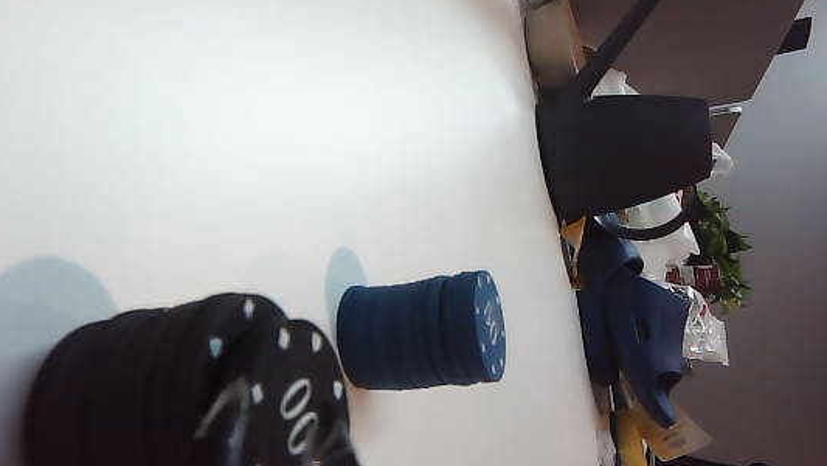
Prompt: Give the along-axis distance from the fingertip plane to the black chip seen at column 284, row 372. Reply in plain English.
Response: The fingertips would draw level with the black chip seen at column 284, row 372 after a forward move of 2.5 centimetres.

